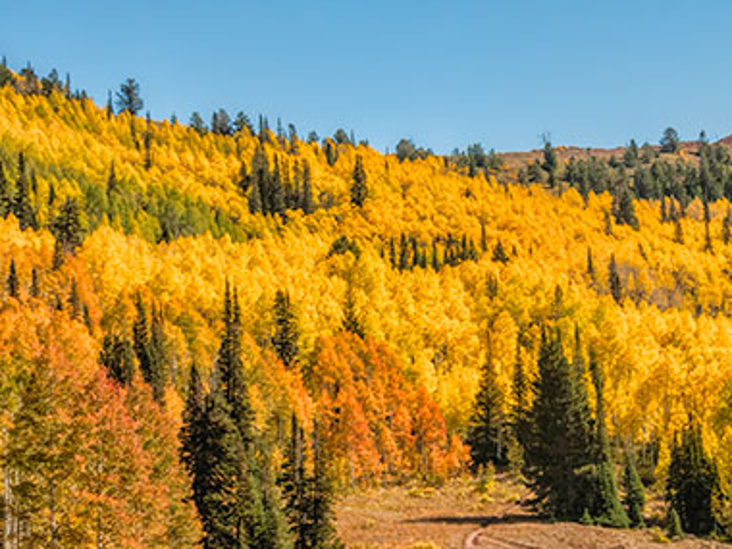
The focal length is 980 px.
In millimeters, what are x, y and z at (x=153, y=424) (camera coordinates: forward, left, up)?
(46487, 9813, -7041)

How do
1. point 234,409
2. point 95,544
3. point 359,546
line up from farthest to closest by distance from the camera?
1. point 359,546
2. point 234,409
3. point 95,544

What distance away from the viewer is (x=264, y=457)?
57.8 metres

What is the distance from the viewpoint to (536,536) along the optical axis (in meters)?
70.4

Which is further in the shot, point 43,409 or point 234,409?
point 234,409

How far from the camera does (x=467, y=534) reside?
73.1 meters

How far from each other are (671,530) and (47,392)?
5508 centimetres

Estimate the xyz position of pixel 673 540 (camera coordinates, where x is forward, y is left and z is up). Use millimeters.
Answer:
(73274, -23715, -20501)

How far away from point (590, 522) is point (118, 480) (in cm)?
4933

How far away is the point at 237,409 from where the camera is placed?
186 ft

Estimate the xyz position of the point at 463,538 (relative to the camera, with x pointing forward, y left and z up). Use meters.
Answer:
(71.50, -7.25, -19.53)

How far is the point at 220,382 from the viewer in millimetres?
59943

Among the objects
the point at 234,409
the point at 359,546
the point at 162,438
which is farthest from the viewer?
the point at 359,546

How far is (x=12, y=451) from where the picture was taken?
125ft

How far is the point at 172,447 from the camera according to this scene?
47.6 metres

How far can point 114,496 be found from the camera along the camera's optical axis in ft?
125

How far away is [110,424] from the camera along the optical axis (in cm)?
3853

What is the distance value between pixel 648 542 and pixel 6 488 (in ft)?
157

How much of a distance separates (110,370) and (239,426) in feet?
59.7

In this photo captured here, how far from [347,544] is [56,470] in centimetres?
3593

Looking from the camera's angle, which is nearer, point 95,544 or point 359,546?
point 95,544

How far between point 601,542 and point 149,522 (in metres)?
39.4
